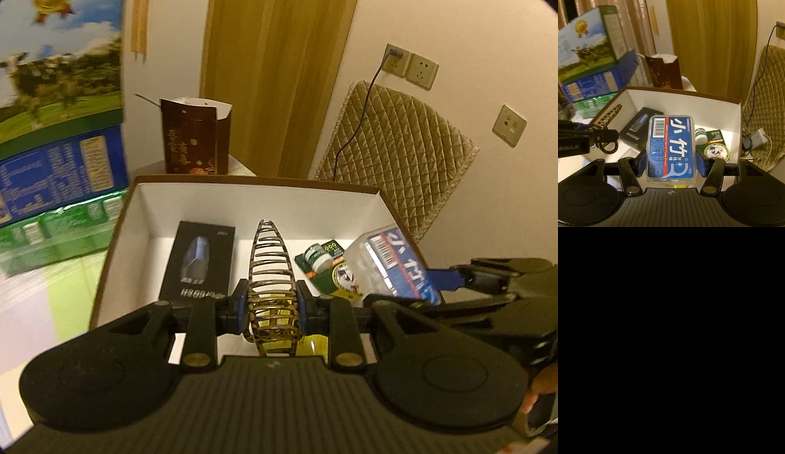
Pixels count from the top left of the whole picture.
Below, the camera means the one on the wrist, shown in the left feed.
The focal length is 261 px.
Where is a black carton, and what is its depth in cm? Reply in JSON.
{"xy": [199, 262], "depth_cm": 29.8}
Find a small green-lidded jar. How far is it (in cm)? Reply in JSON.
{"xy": [315, 256], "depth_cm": 35.7}
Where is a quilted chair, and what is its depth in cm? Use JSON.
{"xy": [394, 151], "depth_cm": 67.5}
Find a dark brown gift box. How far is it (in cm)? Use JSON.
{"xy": [194, 136], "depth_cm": 37.1}
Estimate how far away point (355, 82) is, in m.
0.680
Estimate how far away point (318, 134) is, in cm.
90.2
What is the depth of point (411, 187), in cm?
66.7
